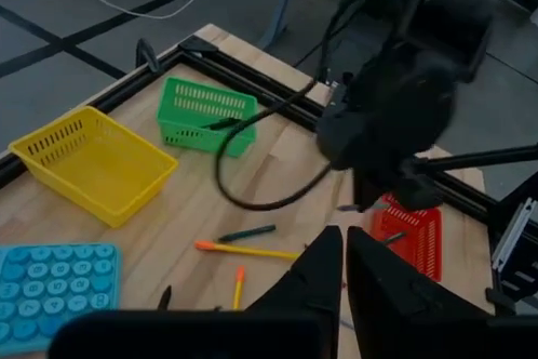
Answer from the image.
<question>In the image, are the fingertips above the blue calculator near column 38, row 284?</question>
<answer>yes</answer>
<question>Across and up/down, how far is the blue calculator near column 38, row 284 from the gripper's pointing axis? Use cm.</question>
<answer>29.1 cm to the left, then 15.8 cm down</answer>
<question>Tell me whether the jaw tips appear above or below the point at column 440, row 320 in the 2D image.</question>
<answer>above</answer>
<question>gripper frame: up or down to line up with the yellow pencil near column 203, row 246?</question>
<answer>down</answer>
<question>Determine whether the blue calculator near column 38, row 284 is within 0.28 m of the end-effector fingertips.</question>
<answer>no</answer>
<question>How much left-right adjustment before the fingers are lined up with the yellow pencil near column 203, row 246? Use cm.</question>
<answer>16.0 cm to the left</answer>
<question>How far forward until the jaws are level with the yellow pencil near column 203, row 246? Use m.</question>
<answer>approximately 0.314 m</answer>
